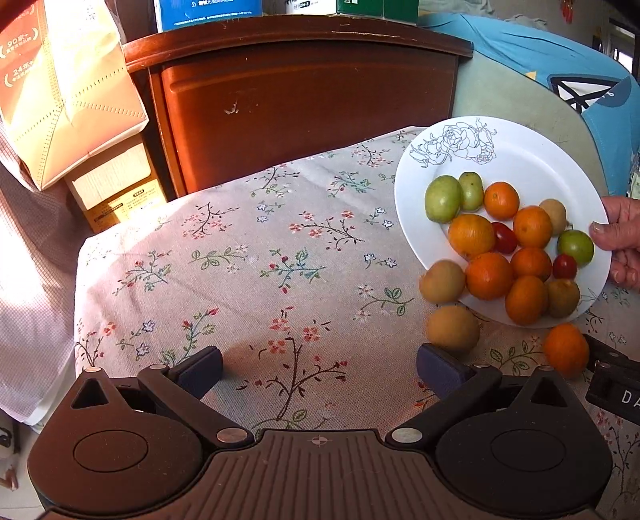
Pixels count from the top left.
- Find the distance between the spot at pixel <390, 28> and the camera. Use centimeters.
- about 25.5 centimetres
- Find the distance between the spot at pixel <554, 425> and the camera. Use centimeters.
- about 5.1 centimetres
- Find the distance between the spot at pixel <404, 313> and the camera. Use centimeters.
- about 17.6 centimetres
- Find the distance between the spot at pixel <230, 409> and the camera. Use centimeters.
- about 13.1 centimetres
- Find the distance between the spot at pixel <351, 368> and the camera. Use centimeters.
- about 15.0 centimetres
